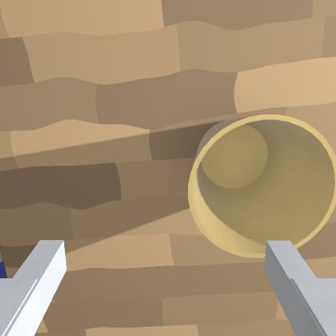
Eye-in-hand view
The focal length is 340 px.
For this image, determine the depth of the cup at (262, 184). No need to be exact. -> ~283 millimetres
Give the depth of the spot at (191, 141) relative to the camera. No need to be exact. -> ~291 millimetres
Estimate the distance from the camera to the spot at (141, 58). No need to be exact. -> ~274 millimetres
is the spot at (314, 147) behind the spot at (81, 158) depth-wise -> no
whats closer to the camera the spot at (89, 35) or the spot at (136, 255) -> the spot at (89, 35)
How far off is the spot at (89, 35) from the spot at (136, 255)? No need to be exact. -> ~197 millimetres
